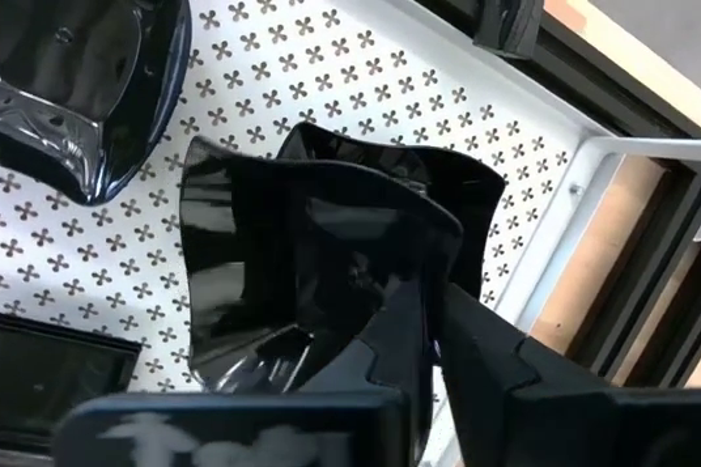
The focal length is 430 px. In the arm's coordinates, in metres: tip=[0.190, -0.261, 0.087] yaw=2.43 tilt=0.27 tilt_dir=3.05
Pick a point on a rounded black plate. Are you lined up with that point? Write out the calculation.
Rounded black plate: at (72, 79)
Where the gripper would land: (374, 234)
Offset right in the picture ≈ -0.106 m
Offset up in the picture ≈ 0.062 m
Picture right, in the arm's axes = (cos(yaw), sin(yaw)) = (cos(2.43), sin(2.43)) = (-0.757, 0.653)
Picture up, in the arm's axes = (-sin(yaw), cos(yaw)) = (-0.653, -0.757)
Move = offset right × picture right + offset up × picture up = -0.106 × (-0.757, 0.653) + 0.062 × (-0.653, -0.757) = (0.040, -0.116) m
New position = tip + move = (0.190, -0.261) + (0.040, -0.116) = (0.230, -0.377) m
Distance to move = √(0.040² + (-0.116)²) = 0.123 m
Lined up (within 0.02 m)? 0.123 ≥ 0.02, so no
